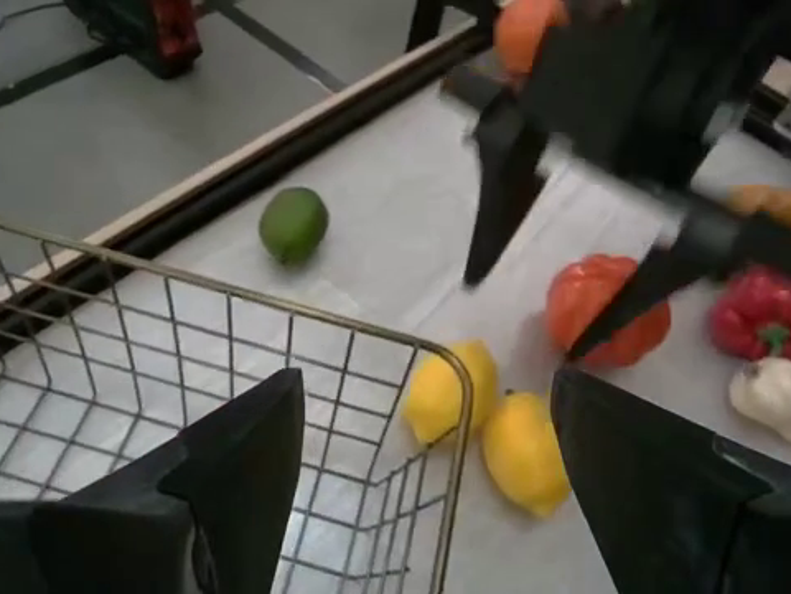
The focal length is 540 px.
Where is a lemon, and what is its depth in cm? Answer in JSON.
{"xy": [523, 451], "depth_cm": 29.8}
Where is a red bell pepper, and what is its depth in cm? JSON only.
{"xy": [772, 320], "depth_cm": 37.4}
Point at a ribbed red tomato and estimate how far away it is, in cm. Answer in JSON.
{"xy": [589, 282], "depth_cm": 35.3}
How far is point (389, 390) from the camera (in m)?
0.353
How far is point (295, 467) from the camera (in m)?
0.097
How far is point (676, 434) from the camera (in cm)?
7.4
